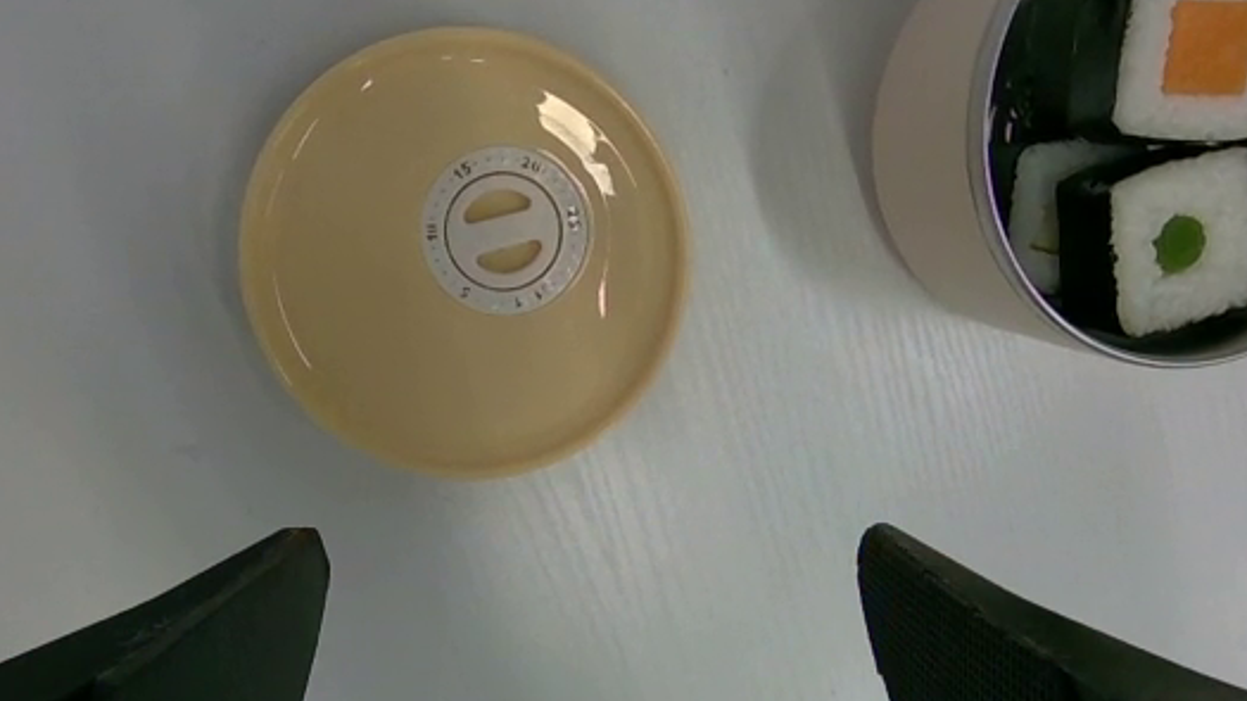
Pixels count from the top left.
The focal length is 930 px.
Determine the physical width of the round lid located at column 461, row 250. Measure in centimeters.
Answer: 11.5 cm.
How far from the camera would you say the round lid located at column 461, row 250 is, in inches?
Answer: 9.5 in.
